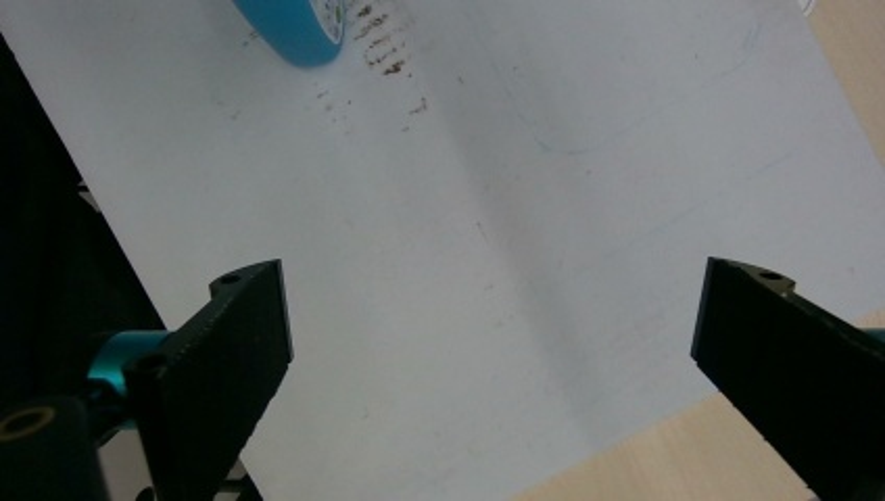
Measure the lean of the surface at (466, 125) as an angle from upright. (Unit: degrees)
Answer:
90°
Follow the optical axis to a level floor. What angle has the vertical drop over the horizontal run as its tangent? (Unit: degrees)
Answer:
87°
